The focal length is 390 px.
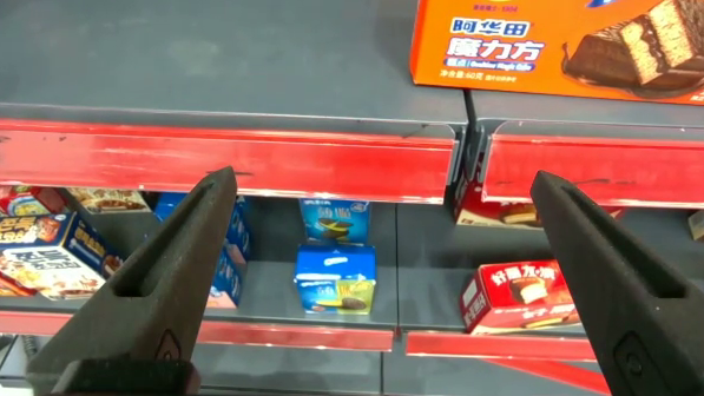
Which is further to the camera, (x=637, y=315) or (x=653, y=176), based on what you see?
(x=653, y=176)

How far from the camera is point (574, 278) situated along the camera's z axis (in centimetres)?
10.0

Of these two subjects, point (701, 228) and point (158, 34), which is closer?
point (158, 34)

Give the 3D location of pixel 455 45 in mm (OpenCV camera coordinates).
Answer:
(55, -81, 199)

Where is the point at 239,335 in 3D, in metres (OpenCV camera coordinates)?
(-0.165, 0.202, 0.571)

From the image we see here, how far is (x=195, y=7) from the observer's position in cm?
26.9

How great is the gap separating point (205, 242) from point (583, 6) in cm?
19.6

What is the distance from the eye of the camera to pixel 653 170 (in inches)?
8.27

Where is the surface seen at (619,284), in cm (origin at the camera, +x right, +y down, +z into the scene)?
(5.8, 1.9, 8.1)

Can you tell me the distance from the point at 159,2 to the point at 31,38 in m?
0.084

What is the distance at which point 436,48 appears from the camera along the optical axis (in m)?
0.202

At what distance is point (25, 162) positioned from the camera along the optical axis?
226 mm

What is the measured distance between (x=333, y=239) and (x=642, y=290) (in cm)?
53.0

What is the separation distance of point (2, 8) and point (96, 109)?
144 millimetres

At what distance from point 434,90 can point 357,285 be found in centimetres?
31.5

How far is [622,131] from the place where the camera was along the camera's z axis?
206 mm

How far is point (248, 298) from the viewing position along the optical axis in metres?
0.578

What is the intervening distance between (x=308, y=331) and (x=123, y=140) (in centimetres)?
41.7

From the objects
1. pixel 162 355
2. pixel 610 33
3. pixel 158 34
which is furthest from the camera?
pixel 158 34

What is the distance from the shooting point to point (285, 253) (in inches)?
24.11

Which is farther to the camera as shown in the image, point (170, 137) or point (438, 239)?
point (438, 239)

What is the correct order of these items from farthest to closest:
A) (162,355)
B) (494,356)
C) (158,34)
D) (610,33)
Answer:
(494,356) → (158,34) → (610,33) → (162,355)

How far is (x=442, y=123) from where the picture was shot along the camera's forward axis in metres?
0.208
